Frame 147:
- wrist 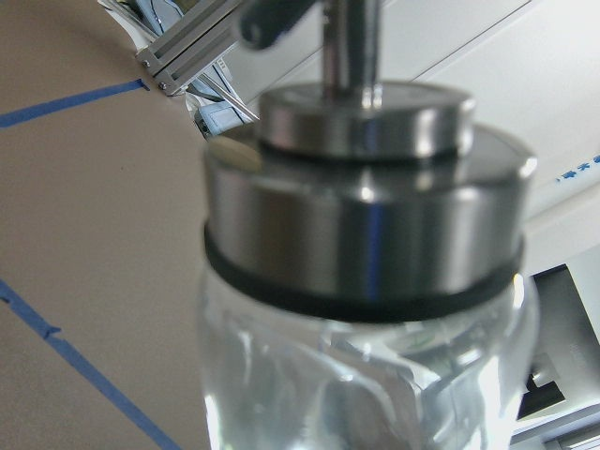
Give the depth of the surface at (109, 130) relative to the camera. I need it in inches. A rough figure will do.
17
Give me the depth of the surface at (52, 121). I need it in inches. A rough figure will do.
14
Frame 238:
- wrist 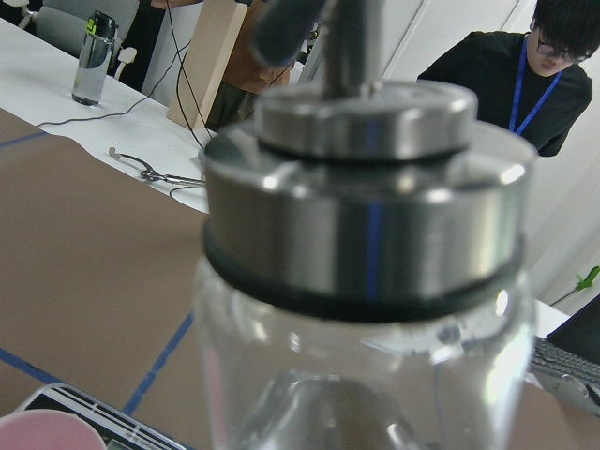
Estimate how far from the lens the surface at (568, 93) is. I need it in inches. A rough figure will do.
48
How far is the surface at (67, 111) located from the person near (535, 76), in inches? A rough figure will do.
49
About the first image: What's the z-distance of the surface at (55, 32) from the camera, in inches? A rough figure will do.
17
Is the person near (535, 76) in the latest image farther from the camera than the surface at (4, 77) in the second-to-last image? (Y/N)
Y
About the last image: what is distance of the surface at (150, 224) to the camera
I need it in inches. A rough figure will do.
26
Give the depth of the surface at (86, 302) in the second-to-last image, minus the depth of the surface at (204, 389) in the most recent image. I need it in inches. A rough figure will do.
-7
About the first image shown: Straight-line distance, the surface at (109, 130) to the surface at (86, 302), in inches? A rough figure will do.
8
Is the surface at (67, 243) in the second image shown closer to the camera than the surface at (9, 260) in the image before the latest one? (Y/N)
N
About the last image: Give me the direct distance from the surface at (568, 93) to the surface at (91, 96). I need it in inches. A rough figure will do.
52
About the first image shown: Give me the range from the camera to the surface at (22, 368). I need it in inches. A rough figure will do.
9
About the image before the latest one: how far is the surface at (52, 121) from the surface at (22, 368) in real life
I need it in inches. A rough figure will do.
8
